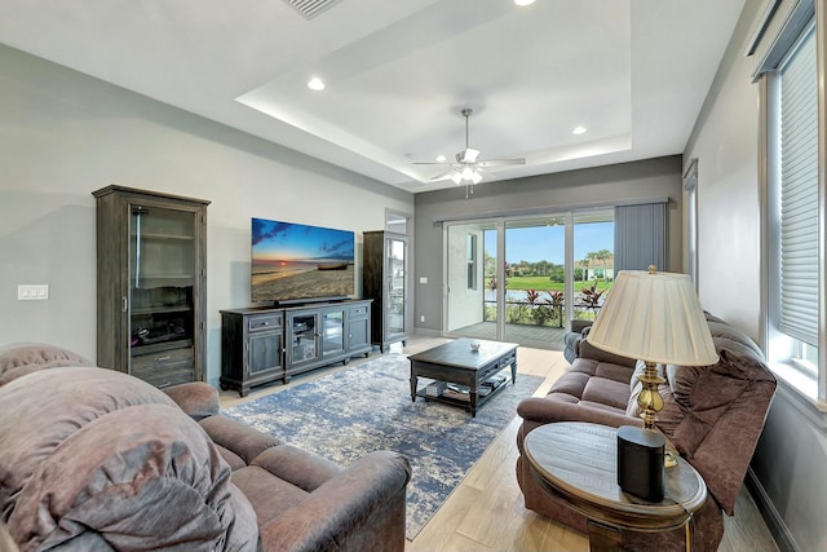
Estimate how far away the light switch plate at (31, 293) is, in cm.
274.0
